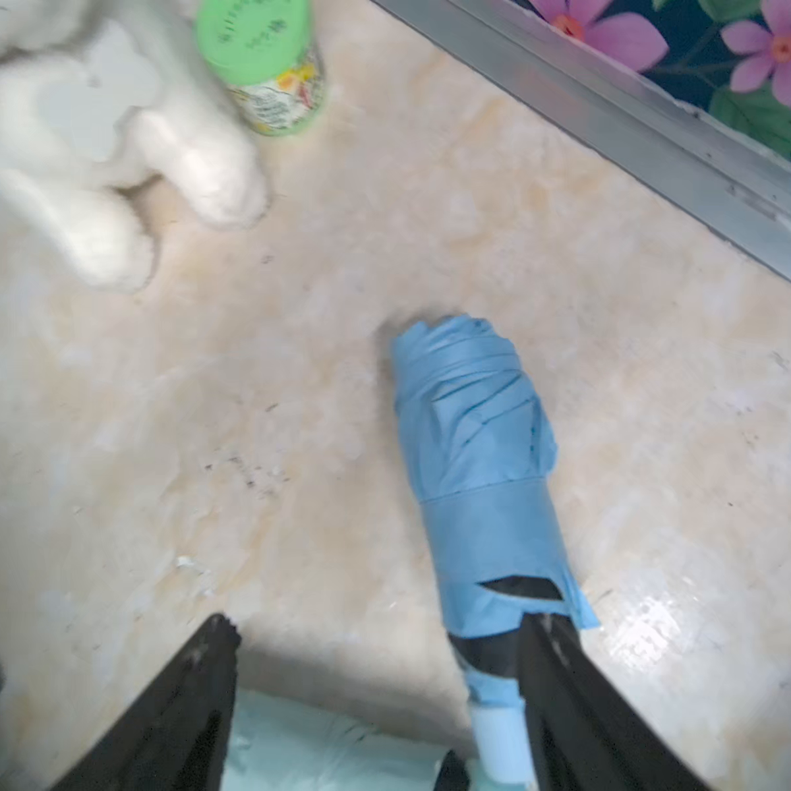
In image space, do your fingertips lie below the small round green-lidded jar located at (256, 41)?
Yes
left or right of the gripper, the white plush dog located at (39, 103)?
left
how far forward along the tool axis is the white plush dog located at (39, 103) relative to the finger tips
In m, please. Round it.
0.17
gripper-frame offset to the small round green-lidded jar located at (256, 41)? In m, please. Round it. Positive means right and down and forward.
(-0.06, -0.14, 0.24)
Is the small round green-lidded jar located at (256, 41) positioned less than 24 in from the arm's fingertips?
Yes
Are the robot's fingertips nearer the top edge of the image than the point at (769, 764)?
Yes
